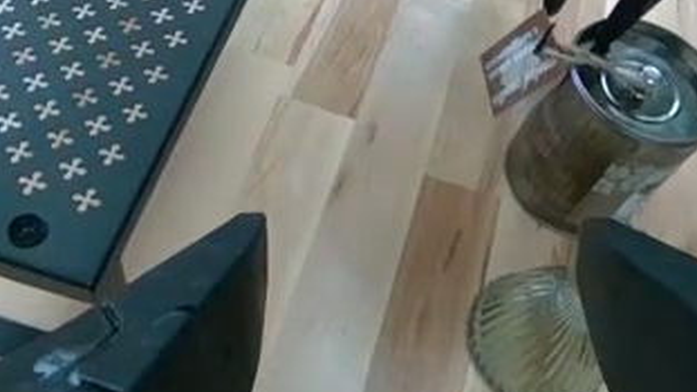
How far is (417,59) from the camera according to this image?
434 millimetres

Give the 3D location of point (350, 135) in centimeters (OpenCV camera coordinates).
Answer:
(0.1, -3.4, 39.8)

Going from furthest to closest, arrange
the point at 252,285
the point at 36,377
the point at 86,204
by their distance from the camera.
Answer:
the point at 86,204
the point at 252,285
the point at 36,377

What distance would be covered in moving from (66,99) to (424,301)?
0.662ft

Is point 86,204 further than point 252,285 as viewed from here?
Yes

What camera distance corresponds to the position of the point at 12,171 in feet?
0.67

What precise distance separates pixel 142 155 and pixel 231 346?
0.452 ft

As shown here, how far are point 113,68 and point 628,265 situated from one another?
0.597 feet

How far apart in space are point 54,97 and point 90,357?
0.17m

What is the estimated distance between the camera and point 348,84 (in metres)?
0.42

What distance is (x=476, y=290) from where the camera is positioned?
1.199 feet

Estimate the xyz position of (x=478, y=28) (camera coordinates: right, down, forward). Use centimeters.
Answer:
(8.3, -10.8, 45.7)

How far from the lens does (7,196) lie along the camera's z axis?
0.658ft

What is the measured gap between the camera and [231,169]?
0.38 m

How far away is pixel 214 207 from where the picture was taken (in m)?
0.36

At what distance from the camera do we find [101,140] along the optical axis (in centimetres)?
21.5

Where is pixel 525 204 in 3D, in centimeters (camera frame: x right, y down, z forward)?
(9.6, 0.4, 39.5)

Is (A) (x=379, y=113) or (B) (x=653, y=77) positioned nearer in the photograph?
(B) (x=653, y=77)

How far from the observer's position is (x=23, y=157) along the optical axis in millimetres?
207

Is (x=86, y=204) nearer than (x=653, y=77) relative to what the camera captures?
Yes

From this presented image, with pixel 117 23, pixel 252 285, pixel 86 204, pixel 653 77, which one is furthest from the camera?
pixel 653 77

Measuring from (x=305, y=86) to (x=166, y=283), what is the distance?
335 millimetres

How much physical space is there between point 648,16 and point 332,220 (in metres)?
0.28
